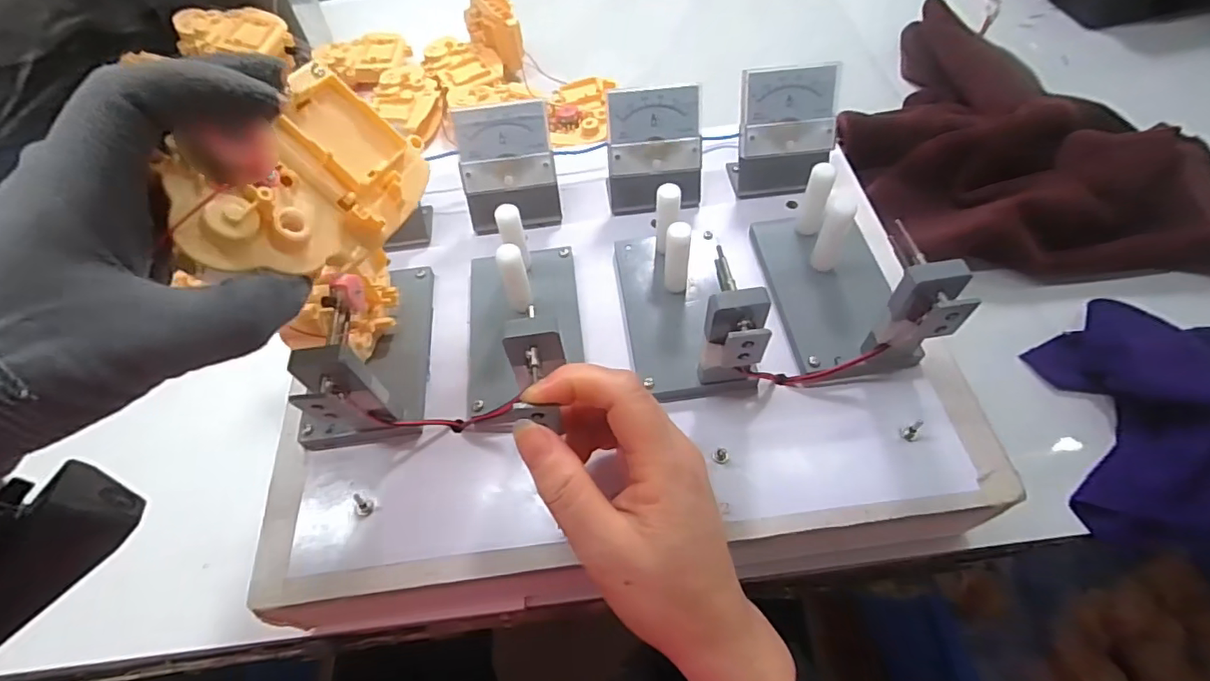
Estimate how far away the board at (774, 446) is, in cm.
31.5
